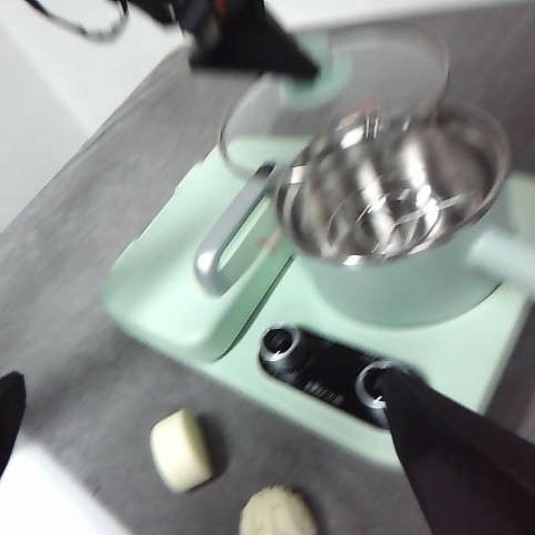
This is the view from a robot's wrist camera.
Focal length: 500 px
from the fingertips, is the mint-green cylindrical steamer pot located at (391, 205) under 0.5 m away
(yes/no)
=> Yes.
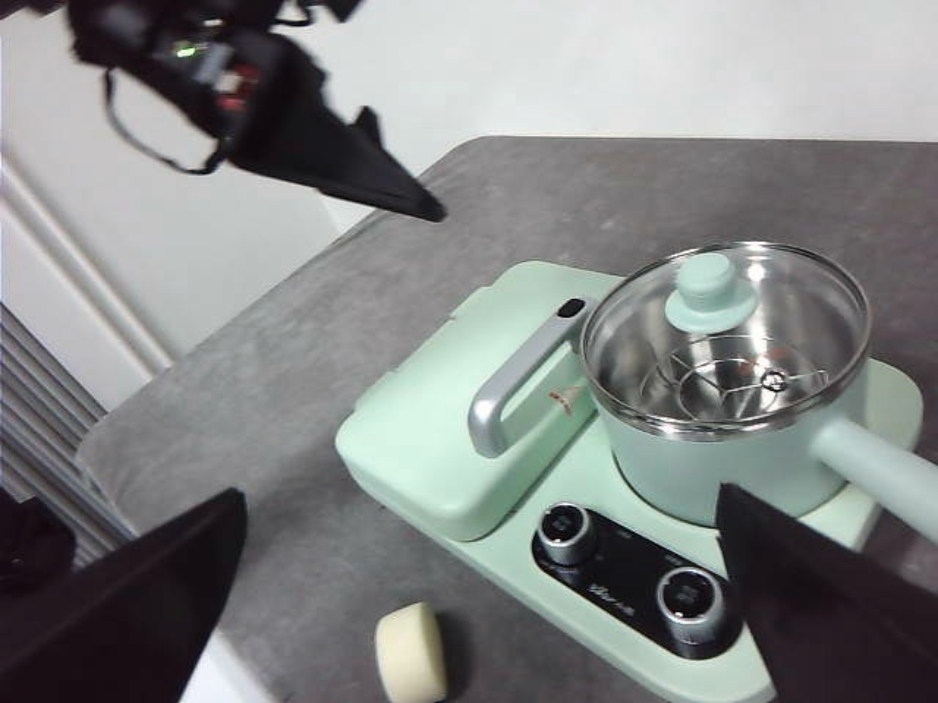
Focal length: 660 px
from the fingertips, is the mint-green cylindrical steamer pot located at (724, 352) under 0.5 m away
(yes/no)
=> Yes.
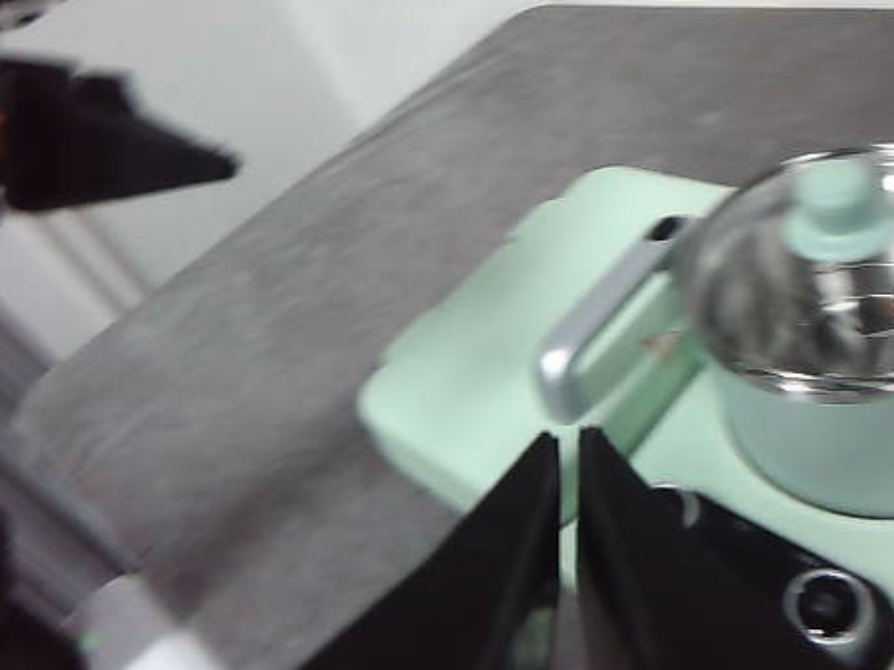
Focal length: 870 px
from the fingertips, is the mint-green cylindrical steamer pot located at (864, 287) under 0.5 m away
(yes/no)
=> Yes.
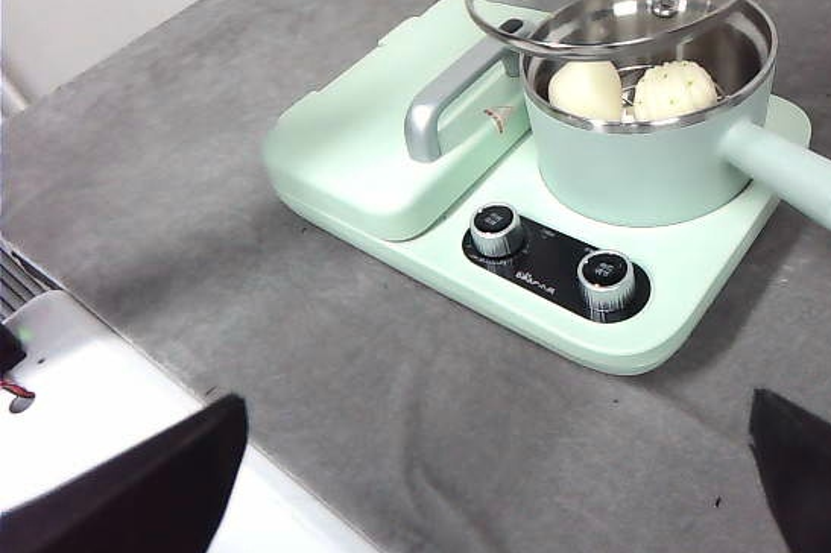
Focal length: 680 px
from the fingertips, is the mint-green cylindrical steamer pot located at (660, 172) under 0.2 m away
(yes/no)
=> No.
